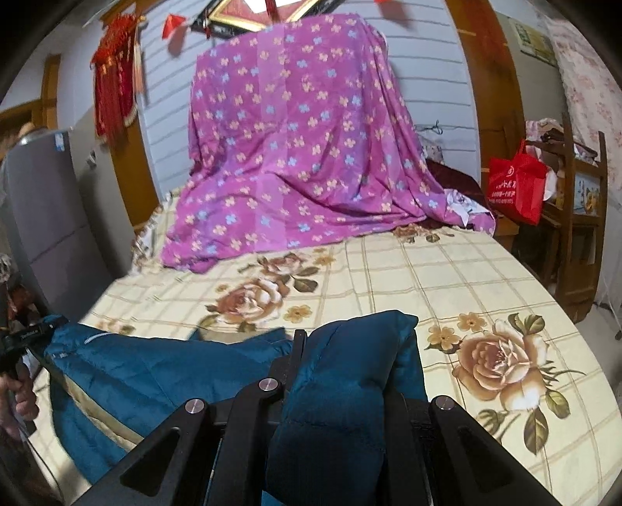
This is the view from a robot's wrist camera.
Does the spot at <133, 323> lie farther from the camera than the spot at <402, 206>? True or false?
false
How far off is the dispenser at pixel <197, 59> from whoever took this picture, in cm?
No dispenser in view, so I can't say.
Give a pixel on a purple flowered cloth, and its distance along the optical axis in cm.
<295, 148>, 87cm
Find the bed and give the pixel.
<466, 272>
